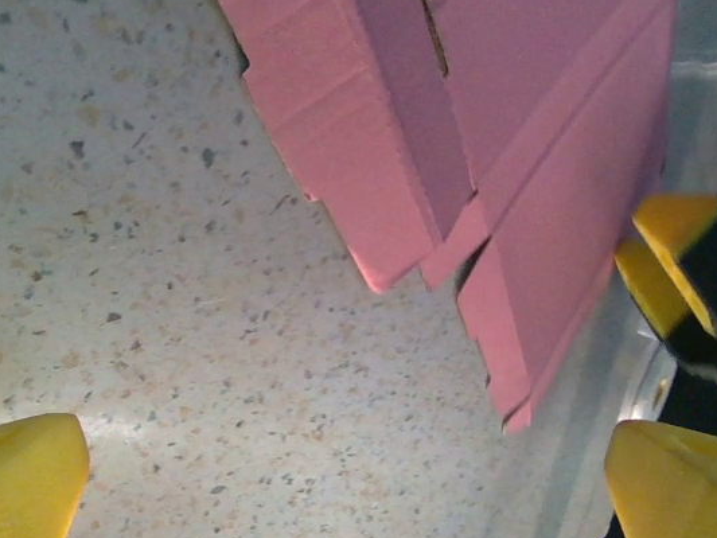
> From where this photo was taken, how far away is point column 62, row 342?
10.2 cm.
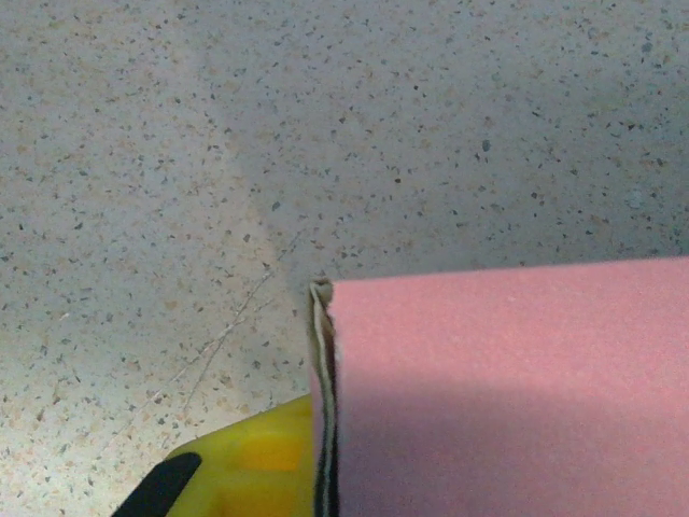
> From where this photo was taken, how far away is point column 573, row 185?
17.5 cm.
